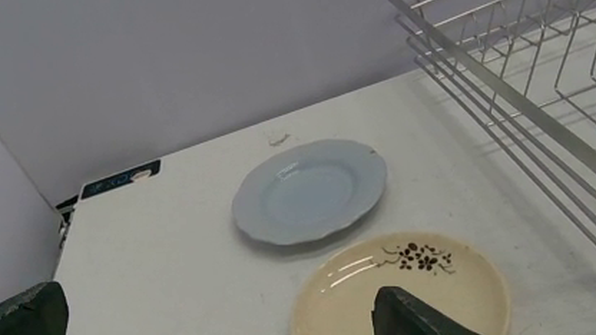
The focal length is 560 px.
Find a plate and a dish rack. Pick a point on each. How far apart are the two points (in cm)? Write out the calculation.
Plate: pixel (313, 189), depth ~ 54.6 cm
Dish rack: pixel (573, 60), depth ~ 55.9 cm
Gap in the image plane ~ 29.5 cm
Depth gap = 55.9 - 54.6 = 1.3 cm
Straight-line distance = sqrt(gap in the image plane**2 + depth gap**2) = sqrt(29.5**2 + 1.3**2) = 29.5 cm
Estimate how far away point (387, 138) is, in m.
0.58
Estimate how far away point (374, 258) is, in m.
0.45
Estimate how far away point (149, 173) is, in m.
0.70
